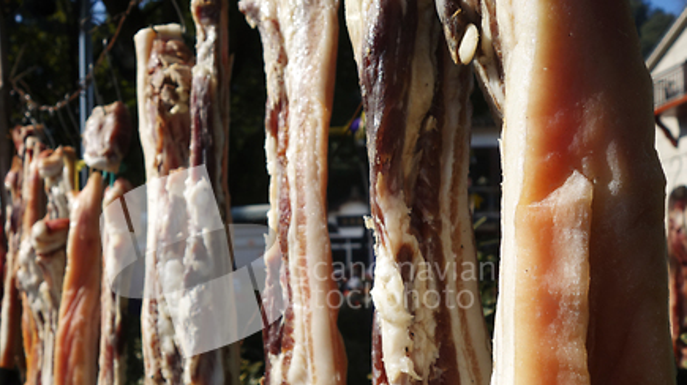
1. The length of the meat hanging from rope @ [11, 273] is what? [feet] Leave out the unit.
1.2
